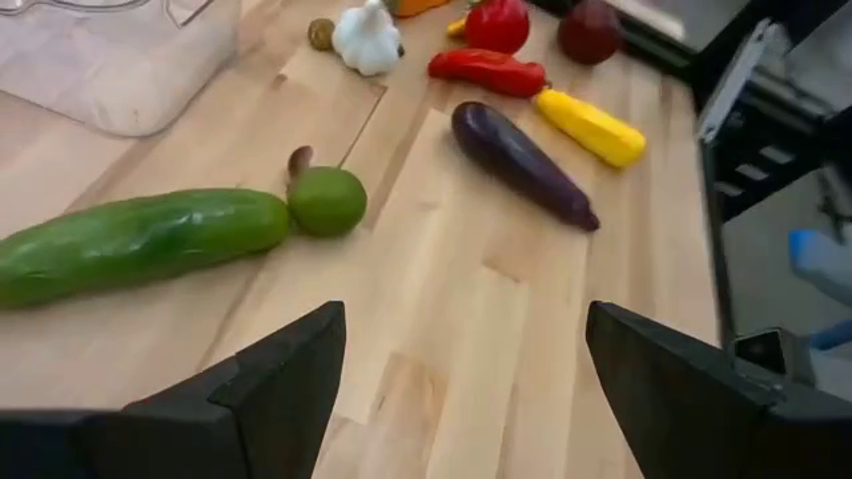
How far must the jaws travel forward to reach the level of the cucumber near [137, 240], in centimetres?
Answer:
The cucumber near [137, 240] is 12.1cm ahead.
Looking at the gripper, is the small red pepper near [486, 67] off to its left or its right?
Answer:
right
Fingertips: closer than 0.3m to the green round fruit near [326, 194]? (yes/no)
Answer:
Yes.
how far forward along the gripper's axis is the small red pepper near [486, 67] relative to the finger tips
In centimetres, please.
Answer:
The small red pepper near [486, 67]: 36.3cm.
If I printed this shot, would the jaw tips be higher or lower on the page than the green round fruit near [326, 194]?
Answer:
In the shot, the jaw tips appear lower than the green round fruit near [326, 194].
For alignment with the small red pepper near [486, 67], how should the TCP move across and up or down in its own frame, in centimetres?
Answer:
Shift 4.5cm right and 7.4cm up.
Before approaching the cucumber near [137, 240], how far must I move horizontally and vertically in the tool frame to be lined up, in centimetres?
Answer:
It's 16.9cm left and 2.2cm down in the gripper's frame.
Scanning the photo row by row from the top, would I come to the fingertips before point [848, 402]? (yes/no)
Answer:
Yes.
